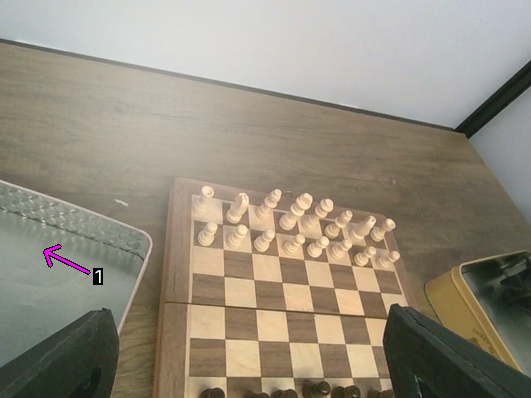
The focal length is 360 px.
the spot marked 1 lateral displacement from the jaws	Left 18.2 centimeters
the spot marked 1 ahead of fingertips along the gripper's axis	19.4 centimeters
